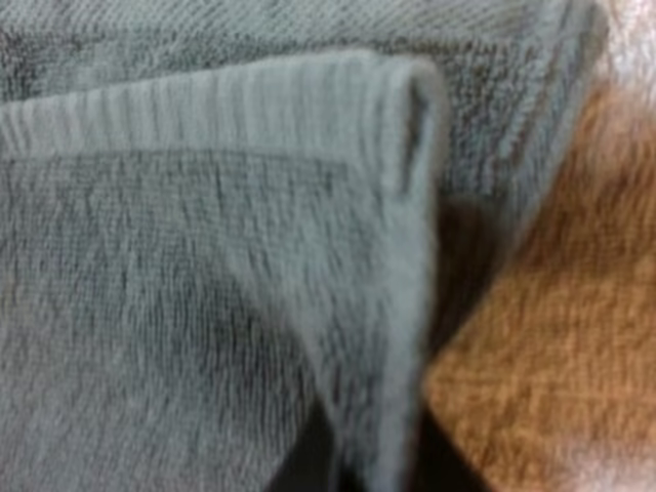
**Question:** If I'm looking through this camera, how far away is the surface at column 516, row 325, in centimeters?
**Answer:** 14.3 cm

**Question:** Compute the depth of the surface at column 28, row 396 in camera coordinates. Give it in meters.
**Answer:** 0.173 m

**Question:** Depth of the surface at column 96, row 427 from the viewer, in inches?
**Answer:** 6.6 in

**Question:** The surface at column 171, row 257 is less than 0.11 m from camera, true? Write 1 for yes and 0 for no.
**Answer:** 0

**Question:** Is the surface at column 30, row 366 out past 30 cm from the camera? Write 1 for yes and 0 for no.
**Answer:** 0

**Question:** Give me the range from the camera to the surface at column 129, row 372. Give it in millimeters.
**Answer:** 162 mm

